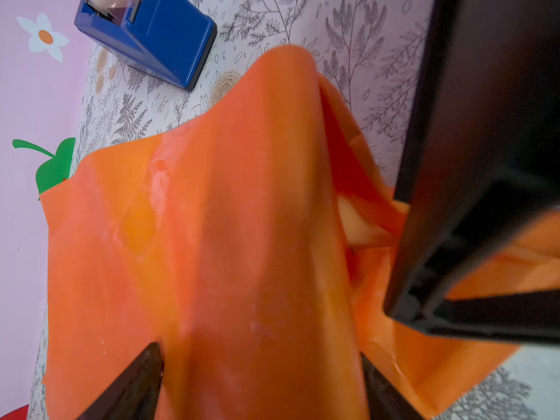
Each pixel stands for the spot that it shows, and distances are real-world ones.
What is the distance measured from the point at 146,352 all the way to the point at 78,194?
0.383 ft

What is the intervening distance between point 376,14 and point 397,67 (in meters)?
0.04

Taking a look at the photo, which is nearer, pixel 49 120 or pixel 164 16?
pixel 164 16

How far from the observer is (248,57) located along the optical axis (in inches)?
7.57

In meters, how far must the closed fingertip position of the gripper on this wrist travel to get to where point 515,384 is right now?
0.10

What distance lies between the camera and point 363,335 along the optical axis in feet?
0.38

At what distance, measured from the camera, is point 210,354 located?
2.88 inches

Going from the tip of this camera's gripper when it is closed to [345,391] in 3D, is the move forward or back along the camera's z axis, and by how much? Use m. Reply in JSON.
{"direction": "back", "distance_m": 0.030}

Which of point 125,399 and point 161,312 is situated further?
point 161,312

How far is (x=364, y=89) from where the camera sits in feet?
0.47

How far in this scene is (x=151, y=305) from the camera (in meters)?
0.10

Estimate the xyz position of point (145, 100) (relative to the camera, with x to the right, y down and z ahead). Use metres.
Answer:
(-0.160, -0.121, 0.265)

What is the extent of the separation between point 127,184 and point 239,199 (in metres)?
0.09

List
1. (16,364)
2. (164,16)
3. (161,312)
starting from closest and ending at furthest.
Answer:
(161,312), (164,16), (16,364)

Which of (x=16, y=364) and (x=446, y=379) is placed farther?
(x=16, y=364)

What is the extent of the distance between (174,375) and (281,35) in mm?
205

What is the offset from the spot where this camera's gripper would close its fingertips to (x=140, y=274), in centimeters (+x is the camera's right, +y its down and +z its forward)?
(-5.5, -2.5, 1.0)

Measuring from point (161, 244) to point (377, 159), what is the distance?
11.7cm

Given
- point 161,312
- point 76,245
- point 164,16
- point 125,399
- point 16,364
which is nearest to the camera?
point 125,399

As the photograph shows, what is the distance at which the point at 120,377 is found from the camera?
0.07 meters

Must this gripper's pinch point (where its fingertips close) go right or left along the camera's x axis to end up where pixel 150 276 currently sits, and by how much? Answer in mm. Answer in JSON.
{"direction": "left", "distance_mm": 48}

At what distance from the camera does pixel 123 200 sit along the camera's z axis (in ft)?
0.40

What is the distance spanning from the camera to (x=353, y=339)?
67 mm

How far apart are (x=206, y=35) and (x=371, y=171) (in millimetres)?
187

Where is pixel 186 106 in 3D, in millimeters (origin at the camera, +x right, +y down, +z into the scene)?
(-93, -94, 224)

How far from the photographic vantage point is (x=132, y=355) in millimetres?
94

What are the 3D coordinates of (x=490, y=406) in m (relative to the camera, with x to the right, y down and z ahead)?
(0.082, 0.072, 0.100)
